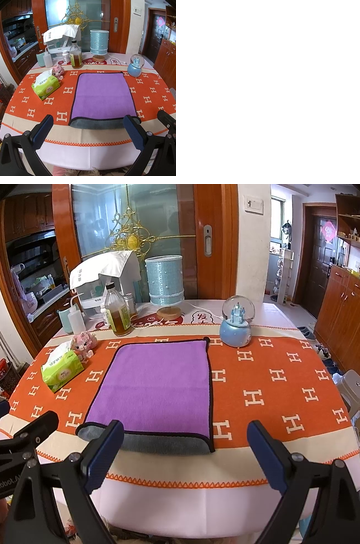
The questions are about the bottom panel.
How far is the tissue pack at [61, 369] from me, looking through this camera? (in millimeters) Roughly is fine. 411 mm
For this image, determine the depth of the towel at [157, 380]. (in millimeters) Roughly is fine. 418 mm
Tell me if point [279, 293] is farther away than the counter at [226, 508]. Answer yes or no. yes
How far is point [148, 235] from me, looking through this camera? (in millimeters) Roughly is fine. 622 mm
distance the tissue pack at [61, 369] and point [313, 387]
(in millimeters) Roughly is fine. 718 mm
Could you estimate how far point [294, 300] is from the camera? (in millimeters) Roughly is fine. 2570 mm
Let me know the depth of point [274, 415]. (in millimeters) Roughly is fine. 321 mm
